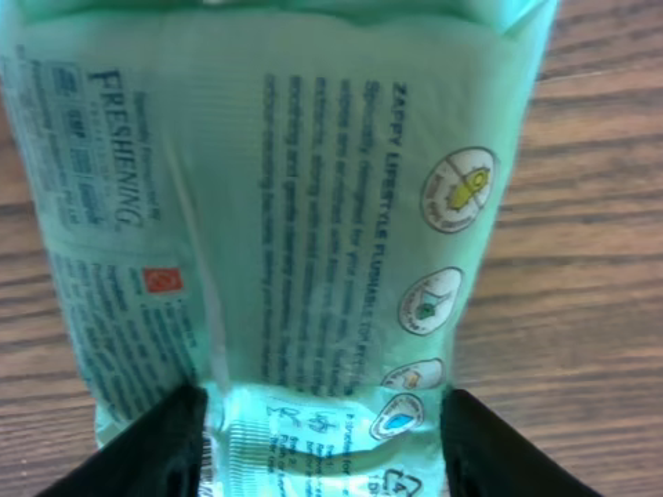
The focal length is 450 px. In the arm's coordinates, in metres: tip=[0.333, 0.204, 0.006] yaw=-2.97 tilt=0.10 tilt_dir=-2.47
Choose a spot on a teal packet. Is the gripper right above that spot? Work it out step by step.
Teal packet: pixel (270, 142)
Spot straight below the gripper: (330, 410)
Error right in the image ~ -0.010 m
Error up in the image ~ 0.057 m
Image right, in the arm's axes = (cos(yaw), sin(yaw)) = (cos(-2.97), sin(-2.97)) = (-0.985, -0.171)
Image up, in the arm's axes = (-sin(yaw), cos(yaw)) = (0.171, -0.985)
Move = error right * image right + error up * image up = -0.010 * (-0.985, -0.171) + 0.057 * (0.171, -0.985) = (0.020, -0.054) m
Target = tip + move = (0.333, 0.204) + (0.020, -0.054) = (0.353, 0.150) m
Length of the move = sqrt(0.020**2 + (-0.054)**2) = 0.058 m
Lined up (within 0.02 m)? 0.058 >= 0.02, so no
